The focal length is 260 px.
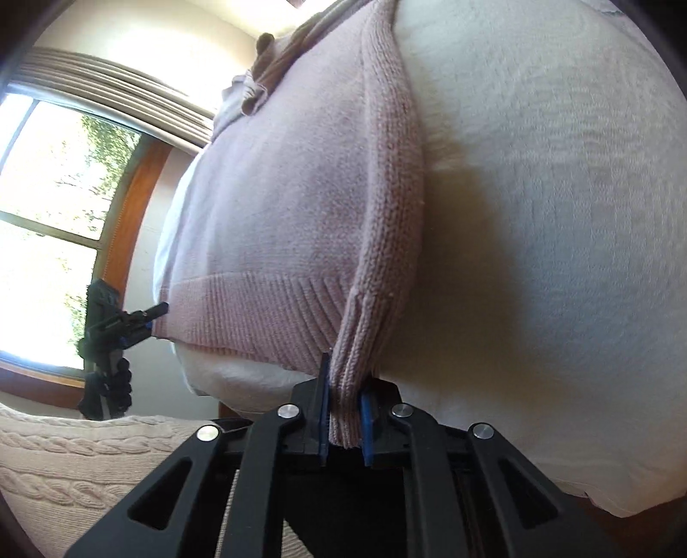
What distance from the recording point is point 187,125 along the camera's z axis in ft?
3.149

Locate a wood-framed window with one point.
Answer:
(64, 193)

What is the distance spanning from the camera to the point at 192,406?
1.128 meters

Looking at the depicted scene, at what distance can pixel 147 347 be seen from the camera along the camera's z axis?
0.976 meters

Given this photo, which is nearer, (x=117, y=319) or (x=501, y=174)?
(x=501, y=174)

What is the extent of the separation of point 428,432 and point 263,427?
0.159 feet

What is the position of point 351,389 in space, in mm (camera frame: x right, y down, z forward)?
(3, 37, 93)

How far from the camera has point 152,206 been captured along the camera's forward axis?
1017 mm

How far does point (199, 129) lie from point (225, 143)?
1.099m

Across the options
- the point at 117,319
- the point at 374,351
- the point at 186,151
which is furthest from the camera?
the point at 186,151

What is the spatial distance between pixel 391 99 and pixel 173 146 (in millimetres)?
1509

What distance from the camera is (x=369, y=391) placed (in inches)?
3.56

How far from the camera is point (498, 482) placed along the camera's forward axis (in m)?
0.043

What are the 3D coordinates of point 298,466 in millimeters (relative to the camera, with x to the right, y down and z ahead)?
(-13, 52, 64)

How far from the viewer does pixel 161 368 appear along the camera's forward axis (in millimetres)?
1026

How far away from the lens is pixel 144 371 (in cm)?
95.9

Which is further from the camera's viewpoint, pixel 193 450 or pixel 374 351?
pixel 374 351

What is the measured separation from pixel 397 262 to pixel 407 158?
0.123 ft
